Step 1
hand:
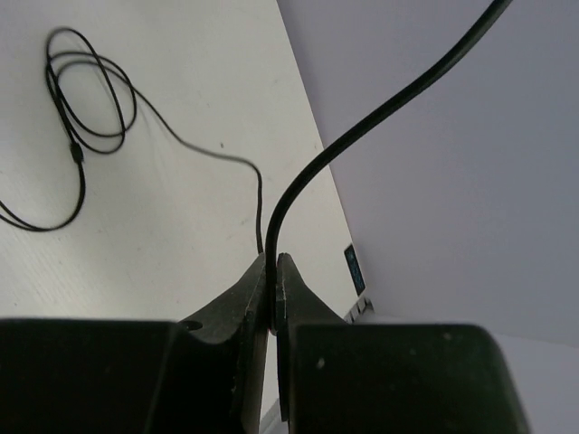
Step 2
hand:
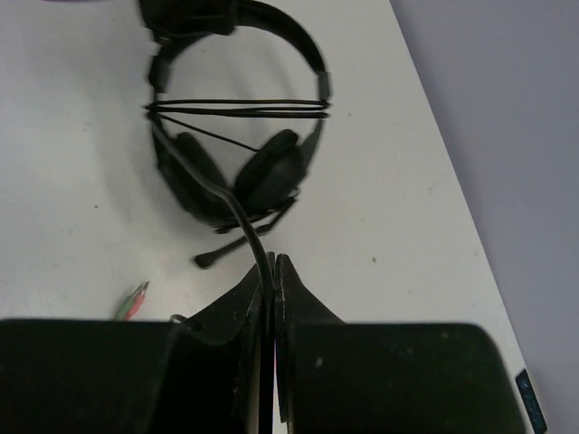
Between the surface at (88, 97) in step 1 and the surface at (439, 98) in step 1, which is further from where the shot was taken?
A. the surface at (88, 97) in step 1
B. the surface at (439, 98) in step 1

B

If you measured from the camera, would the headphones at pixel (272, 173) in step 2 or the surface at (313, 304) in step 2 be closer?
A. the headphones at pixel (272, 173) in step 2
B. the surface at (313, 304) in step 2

B

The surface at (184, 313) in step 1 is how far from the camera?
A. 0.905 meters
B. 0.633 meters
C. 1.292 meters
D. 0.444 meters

D

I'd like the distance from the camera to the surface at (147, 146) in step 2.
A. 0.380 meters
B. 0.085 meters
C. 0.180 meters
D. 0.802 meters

A

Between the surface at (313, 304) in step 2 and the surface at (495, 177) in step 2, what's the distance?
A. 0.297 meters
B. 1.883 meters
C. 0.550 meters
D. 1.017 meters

C

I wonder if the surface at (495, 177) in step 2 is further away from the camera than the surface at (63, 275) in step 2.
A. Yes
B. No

A

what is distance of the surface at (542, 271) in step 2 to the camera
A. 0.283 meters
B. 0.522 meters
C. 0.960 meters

B

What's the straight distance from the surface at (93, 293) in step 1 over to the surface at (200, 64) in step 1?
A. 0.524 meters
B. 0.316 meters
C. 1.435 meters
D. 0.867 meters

B

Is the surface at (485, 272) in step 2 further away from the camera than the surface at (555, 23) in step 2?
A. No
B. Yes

B

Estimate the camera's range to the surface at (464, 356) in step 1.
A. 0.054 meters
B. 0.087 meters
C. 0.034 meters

C

